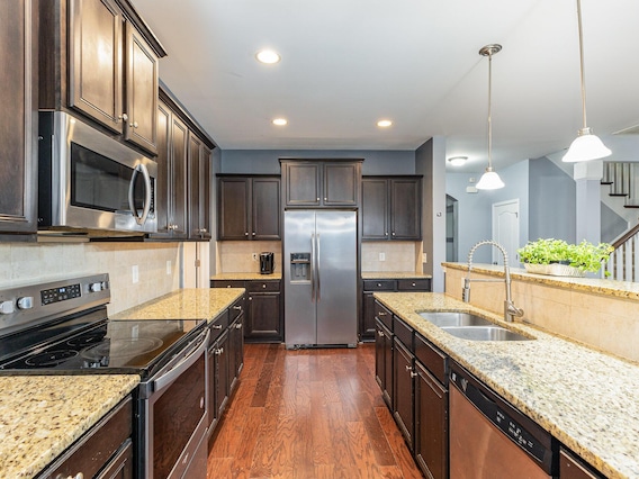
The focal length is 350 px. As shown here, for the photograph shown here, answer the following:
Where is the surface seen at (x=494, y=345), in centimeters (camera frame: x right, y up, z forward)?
(77, -47, 156)

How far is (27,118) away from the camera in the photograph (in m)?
1.08

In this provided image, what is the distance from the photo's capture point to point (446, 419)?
1.58m

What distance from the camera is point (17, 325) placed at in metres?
1.34

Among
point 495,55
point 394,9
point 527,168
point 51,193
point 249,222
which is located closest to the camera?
point 51,193

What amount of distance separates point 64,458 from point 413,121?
3.90 m

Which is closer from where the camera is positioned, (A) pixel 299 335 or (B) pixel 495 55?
(B) pixel 495 55

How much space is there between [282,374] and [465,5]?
10.7 ft

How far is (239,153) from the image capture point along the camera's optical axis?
499 cm

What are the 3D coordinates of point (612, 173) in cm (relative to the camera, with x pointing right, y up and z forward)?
(473, 106, 573)

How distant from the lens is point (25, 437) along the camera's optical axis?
2.69 ft

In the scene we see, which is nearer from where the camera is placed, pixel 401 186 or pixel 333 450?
pixel 333 450

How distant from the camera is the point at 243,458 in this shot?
7.19 feet

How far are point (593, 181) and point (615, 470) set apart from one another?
540 cm

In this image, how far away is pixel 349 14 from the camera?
2015mm

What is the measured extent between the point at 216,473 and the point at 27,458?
5.15 ft

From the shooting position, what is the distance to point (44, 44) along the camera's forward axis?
3.79ft

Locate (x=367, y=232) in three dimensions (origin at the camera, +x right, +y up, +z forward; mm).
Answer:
(660, 102, 4887)

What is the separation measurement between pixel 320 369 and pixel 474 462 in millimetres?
2457

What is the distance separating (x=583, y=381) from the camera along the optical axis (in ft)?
3.82

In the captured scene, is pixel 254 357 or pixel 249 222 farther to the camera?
pixel 249 222

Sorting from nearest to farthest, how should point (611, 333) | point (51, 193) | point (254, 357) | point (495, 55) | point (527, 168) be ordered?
point (51, 193) < point (611, 333) < point (495, 55) < point (254, 357) < point (527, 168)

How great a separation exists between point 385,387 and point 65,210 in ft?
7.87
